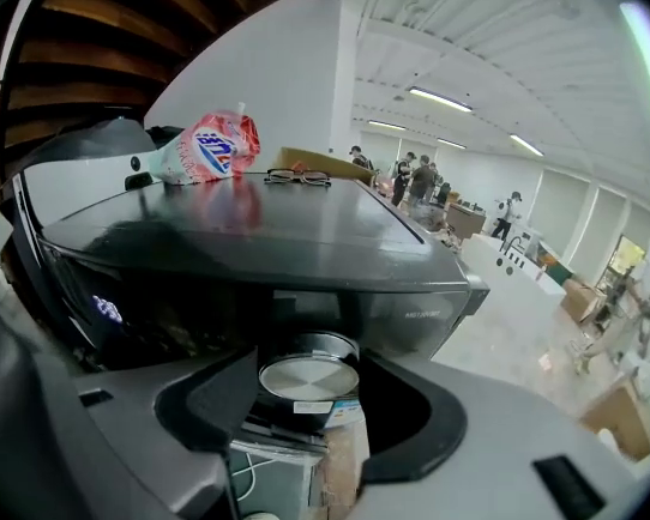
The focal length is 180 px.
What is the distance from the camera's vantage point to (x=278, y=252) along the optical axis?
11.5 centimetres

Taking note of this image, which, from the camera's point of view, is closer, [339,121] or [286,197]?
[286,197]

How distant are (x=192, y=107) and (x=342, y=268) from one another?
189.3 cm

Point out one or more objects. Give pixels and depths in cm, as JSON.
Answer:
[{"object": "dial", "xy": [308, 378], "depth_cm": 10.5}]

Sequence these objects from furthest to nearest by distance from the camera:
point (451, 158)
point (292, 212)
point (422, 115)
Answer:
point (451, 158), point (422, 115), point (292, 212)

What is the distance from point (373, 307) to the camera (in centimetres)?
11.3

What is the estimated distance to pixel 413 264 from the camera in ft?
0.395

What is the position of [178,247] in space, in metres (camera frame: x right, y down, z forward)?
(-0.106, -0.009, 0.107)

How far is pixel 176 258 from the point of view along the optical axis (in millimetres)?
99

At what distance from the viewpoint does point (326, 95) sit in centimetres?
111.3

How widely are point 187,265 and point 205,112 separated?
1.770 m

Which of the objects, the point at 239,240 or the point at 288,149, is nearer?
the point at 239,240

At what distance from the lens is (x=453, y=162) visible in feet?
16.015

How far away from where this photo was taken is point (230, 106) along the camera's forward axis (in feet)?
3.462

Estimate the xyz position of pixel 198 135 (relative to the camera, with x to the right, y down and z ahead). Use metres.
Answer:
(-0.288, -0.292, 0.311)

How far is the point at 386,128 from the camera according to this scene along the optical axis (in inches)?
202.55

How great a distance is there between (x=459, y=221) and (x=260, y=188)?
4.528 m

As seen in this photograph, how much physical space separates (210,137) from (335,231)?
43.1 centimetres
